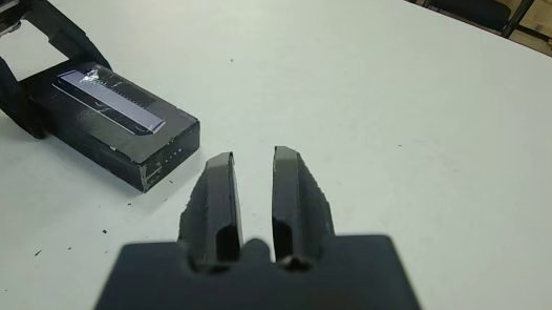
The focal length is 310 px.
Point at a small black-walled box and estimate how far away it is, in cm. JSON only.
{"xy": [120, 125], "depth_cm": 20.0}
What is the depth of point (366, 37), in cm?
42.0
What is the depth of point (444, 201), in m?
0.233
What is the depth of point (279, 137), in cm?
25.4
